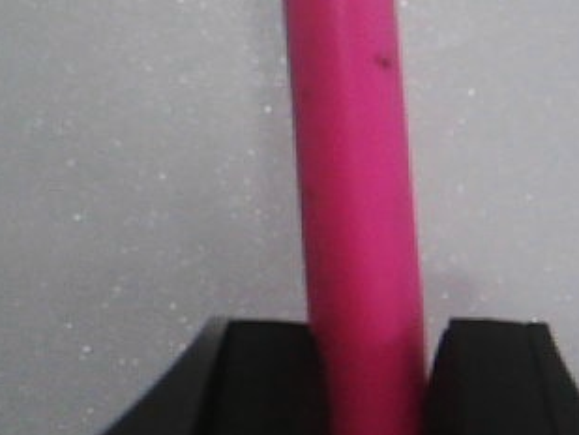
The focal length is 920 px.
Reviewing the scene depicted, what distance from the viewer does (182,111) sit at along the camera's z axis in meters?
0.120

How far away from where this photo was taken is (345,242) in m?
0.111

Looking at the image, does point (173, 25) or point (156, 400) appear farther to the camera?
point (173, 25)

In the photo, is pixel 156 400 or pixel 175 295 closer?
pixel 156 400

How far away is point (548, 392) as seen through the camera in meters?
0.097

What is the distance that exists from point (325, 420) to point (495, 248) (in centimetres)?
3.0

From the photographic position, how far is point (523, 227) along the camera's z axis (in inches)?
4.51

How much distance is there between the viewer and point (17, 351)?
122 millimetres

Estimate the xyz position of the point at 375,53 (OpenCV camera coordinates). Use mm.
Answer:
(10, -20, 111)

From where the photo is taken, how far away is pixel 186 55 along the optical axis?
0.120m

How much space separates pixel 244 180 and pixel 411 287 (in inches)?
1.01

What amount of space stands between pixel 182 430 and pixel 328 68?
0.153 ft

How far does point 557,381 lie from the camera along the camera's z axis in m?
0.100

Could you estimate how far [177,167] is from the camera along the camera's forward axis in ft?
0.393

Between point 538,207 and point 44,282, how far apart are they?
6.4 centimetres

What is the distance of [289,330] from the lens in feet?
0.365

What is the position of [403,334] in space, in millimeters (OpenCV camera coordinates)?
(14, 14, 112)

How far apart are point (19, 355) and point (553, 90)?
0.076m

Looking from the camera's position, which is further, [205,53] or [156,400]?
[205,53]

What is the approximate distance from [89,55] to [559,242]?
0.212 feet

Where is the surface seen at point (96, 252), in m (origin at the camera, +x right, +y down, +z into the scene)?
(-0.024, 0.004, 0.121)
